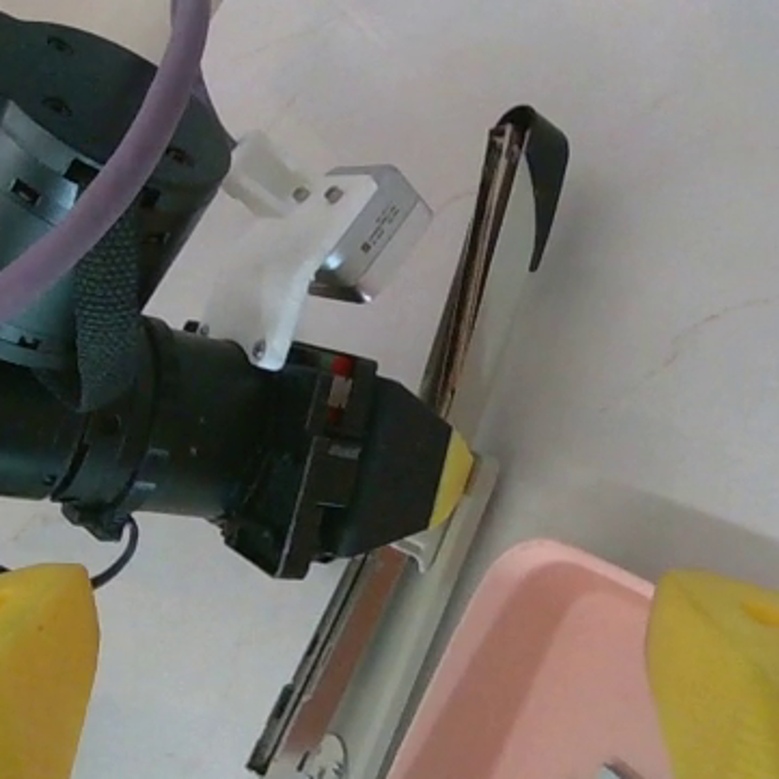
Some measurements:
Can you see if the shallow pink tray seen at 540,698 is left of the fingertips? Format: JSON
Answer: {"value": false}
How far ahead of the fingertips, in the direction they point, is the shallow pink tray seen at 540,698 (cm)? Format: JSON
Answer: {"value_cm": 13.0}
